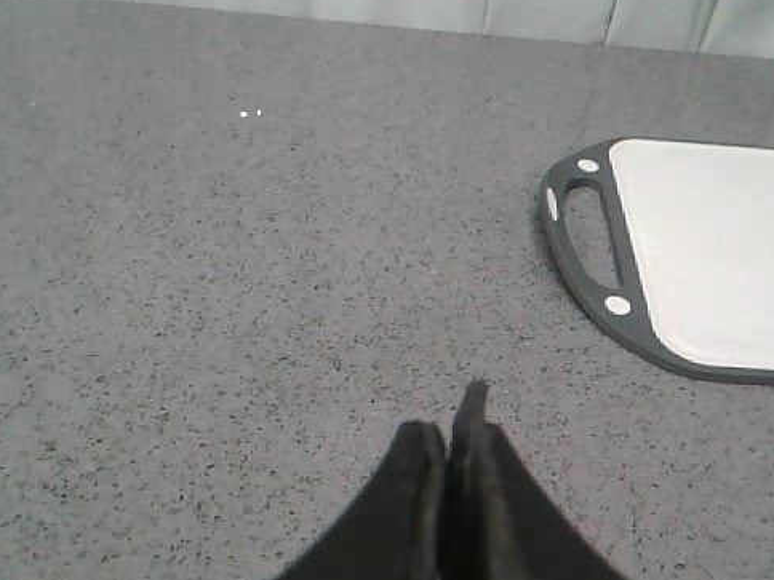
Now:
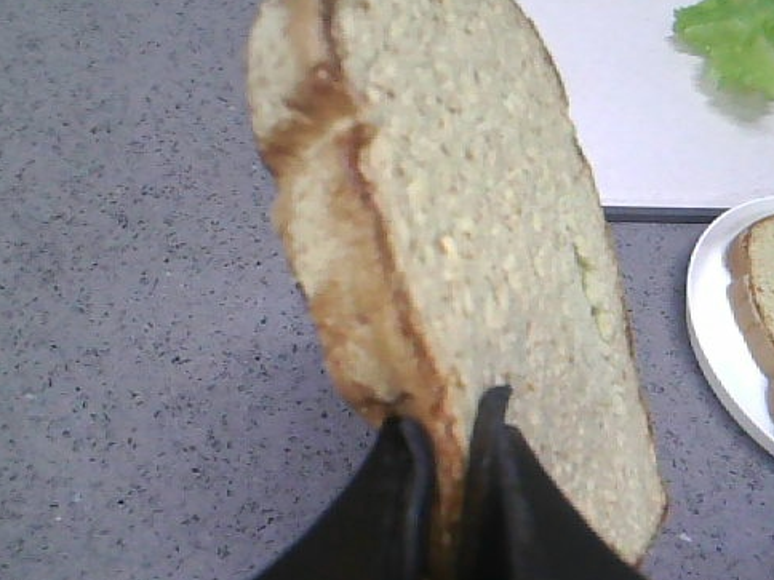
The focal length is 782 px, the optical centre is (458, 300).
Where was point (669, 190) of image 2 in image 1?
out of view
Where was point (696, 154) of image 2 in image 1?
out of view
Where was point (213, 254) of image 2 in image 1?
[413, 397]
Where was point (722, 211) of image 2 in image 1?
out of view
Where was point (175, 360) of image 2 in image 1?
hidden
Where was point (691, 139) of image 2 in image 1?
out of view
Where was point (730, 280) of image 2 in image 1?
out of view
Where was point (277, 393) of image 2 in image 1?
hidden
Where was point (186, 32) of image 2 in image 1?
[395, 209]
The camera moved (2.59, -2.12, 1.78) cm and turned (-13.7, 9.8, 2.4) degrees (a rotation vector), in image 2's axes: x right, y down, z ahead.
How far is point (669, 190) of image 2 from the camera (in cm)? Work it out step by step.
Same point in image 1: out of view, so can't triangulate
Depth ≈ 45.3 cm
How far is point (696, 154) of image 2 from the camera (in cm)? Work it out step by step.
Same point in image 1: out of view, so can't triangulate
Depth ≈ 47.7 cm
